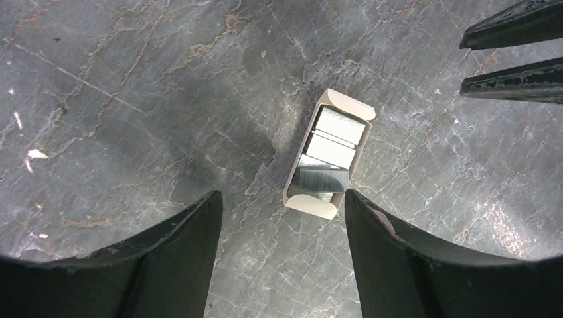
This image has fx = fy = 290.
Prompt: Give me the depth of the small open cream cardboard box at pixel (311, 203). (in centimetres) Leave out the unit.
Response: 15.2

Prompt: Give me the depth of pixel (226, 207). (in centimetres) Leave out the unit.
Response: 16.2

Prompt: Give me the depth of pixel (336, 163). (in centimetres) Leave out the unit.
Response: 15.6

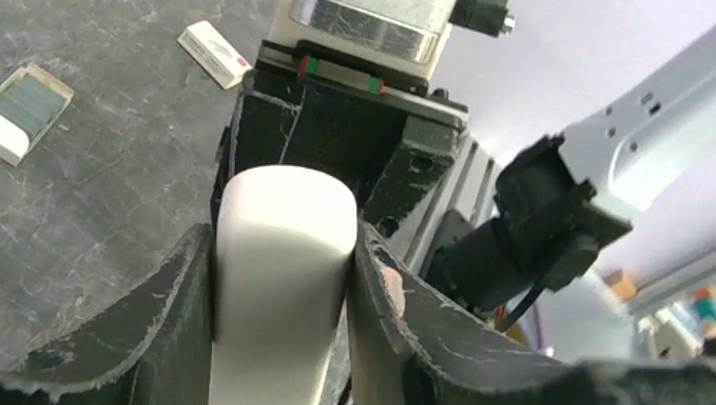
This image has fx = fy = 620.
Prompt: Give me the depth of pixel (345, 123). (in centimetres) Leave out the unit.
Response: 22.4

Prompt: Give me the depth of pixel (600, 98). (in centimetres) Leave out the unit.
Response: 73.8

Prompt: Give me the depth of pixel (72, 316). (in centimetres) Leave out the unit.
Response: 27.7

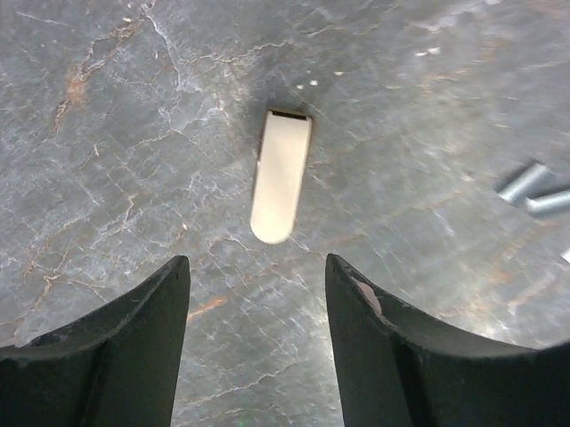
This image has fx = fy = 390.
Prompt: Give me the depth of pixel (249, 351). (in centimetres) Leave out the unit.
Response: 30.4

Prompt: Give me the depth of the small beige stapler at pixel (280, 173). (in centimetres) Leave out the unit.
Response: 19.0

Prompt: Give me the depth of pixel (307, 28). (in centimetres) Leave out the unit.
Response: 19.3

